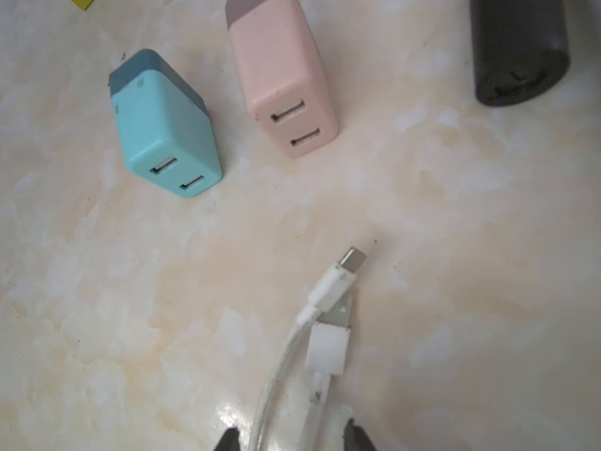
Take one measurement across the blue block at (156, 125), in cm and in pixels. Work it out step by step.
Physical size ≈ 4.1 cm
Edges: (119, 135), (207, 113)
Size in pixels = √((207 − 119)² + (135 − 113)²) = 91 px
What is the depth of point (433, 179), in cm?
11.7
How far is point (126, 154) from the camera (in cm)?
12.8
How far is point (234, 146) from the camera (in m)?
0.155
